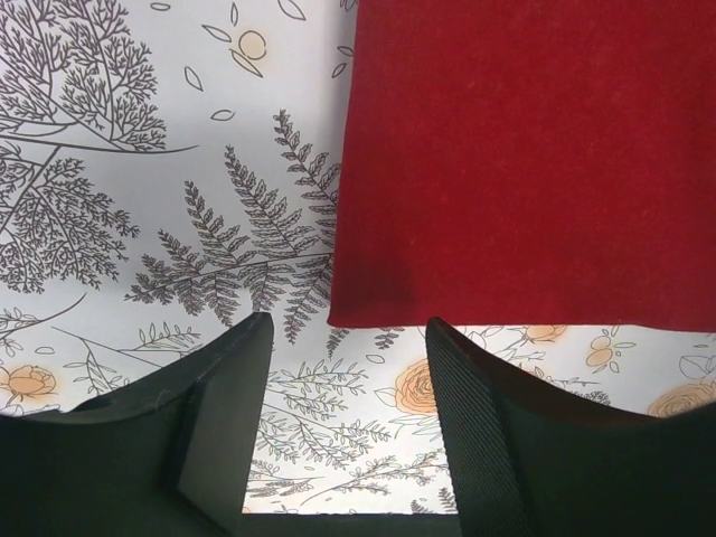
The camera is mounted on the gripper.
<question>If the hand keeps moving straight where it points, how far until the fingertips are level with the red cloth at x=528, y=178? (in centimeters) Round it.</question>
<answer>approx. 3 cm</answer>
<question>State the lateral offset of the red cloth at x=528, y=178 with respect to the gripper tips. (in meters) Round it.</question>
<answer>0.06 m to the right</answer>
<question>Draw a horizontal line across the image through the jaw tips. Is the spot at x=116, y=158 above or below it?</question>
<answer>above</answer>
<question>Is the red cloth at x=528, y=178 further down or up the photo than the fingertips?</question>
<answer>up</answer>
